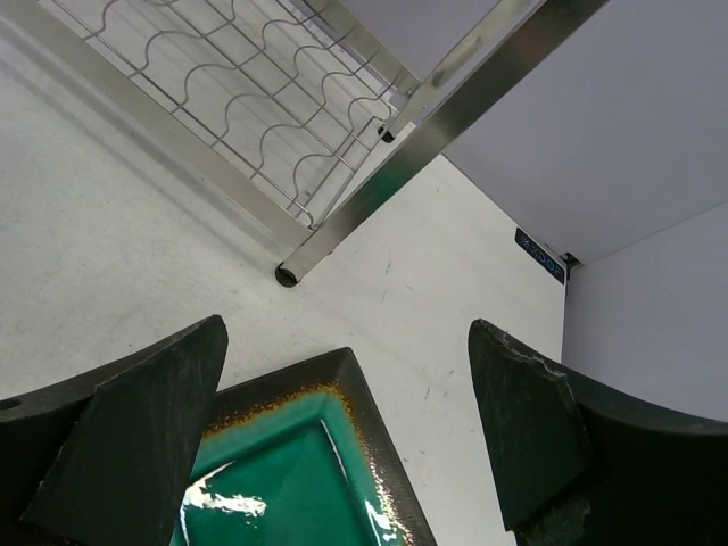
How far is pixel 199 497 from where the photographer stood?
0.279m

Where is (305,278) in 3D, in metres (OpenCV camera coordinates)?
(-0.054, -0.002, 0.407)

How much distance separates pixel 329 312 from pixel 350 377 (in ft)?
0.222

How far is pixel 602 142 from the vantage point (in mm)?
566

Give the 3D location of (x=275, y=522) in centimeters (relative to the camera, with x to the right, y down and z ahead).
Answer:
(-6.0, 16.4, 29.9)

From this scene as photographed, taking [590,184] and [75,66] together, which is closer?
[75,66]

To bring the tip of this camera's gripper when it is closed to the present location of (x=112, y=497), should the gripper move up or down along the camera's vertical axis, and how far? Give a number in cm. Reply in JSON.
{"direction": "down", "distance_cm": 2.5}

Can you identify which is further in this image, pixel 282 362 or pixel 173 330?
pixel 282 362

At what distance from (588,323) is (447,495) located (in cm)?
36.9

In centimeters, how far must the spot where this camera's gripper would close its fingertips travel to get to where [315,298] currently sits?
25.8

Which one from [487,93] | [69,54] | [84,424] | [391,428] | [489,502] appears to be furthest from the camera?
[489,502]

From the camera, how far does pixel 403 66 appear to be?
0.504 meters

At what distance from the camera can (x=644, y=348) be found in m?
0.541

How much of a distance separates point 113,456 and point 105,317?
0.829ft

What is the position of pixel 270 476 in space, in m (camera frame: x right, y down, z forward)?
(-0.066, 0.137, 0.309)

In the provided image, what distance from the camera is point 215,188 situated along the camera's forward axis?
39.1 cm

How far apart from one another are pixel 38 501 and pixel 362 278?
1.262 feet

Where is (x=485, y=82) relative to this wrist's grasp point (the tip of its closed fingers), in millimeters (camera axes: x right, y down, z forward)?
(66, -114, 69)

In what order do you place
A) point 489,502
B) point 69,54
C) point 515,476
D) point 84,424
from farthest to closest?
point 489,502
point 69,54
point 515,476
point 84,424

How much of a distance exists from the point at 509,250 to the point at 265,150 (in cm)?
35.8

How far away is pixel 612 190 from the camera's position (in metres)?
0.610

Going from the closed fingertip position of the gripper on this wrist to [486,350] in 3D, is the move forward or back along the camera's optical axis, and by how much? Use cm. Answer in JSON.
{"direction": "back", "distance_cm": 1.9}

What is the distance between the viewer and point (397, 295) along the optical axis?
0.463 m

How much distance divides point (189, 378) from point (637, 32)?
1.858 feet

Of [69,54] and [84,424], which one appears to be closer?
[84,424]

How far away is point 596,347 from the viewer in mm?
601

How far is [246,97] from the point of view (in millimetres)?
452
